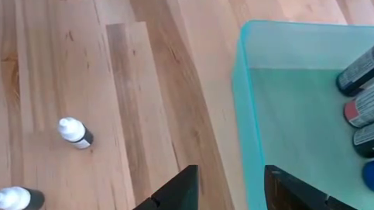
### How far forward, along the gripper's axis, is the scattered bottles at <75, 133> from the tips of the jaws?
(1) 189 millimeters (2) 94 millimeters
2

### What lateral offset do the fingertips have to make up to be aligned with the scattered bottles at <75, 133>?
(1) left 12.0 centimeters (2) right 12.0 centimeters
1

